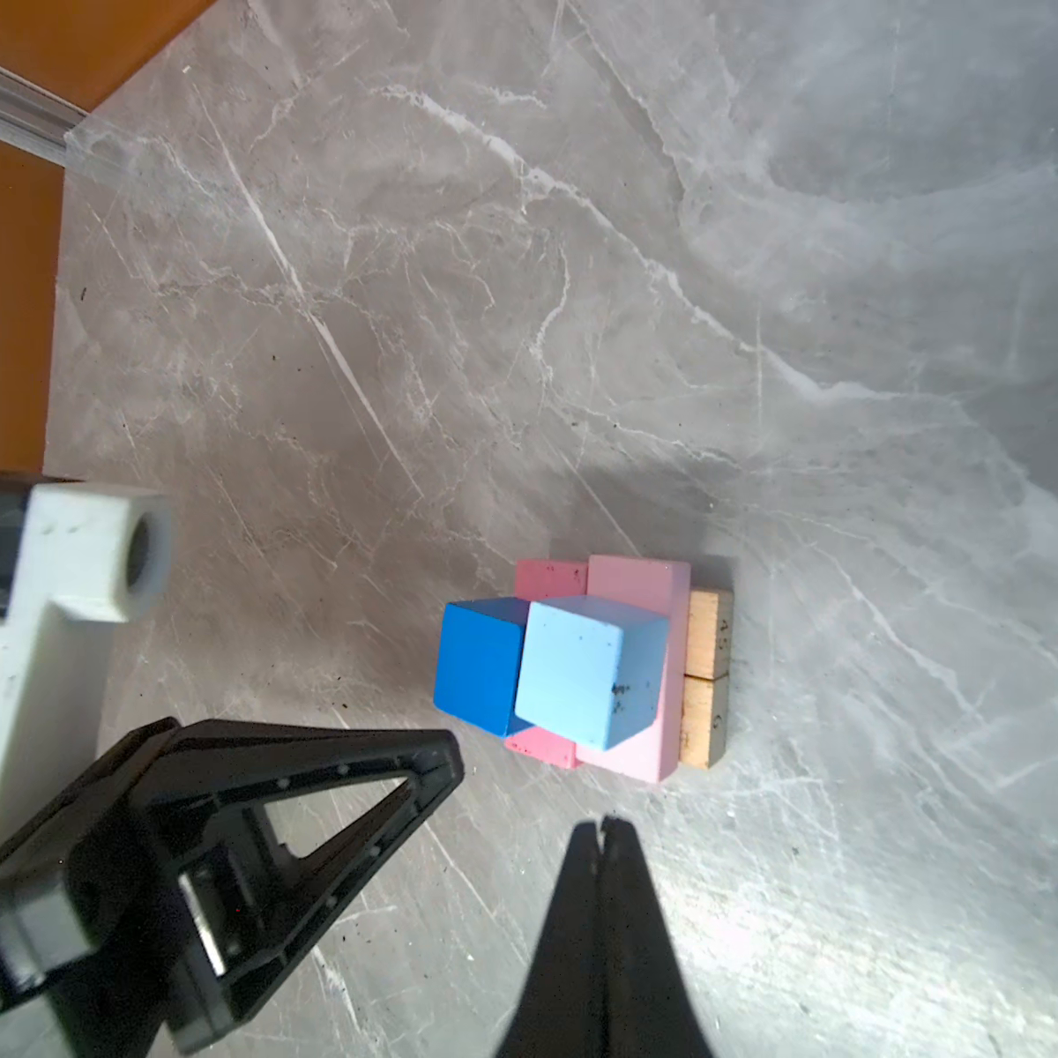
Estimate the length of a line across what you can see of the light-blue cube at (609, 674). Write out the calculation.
Actual span ≈ 3.8 cm
Edges: (522, 660), (659, 682)
Span in pixels = sqrt((659 - 522)^2 + (682 - 660)^2) = 139 px
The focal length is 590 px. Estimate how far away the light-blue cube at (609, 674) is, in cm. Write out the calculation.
Depth = focal length * actual span / span in pixels = 590 * 3.8 / 139 = 16.1 cm
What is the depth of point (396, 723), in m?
0.273
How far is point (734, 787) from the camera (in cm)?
18.9
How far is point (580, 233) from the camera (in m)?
0.233
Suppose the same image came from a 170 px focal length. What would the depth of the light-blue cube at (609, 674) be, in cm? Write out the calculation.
Depth = focal length * actual span / span in pixels = 170 * 3.8 / 139 = 4.6 cm
